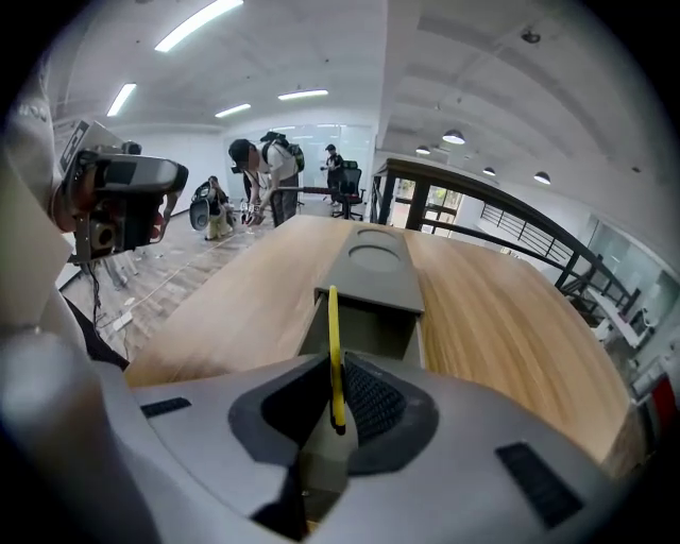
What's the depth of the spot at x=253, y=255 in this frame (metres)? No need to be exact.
I'd estimate 0.36 m.
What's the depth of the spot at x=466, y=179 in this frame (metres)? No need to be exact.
I'd estimate 0.54 m.
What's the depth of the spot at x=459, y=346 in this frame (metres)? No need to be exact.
I'd estimate 0.19 m.
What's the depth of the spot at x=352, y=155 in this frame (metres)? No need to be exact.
I'd estimate 4.11 m.
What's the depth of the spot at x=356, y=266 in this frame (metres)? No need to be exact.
I'd estimate 0.22 m.
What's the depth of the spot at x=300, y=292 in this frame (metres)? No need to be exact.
I'd estimate 0.27 m.
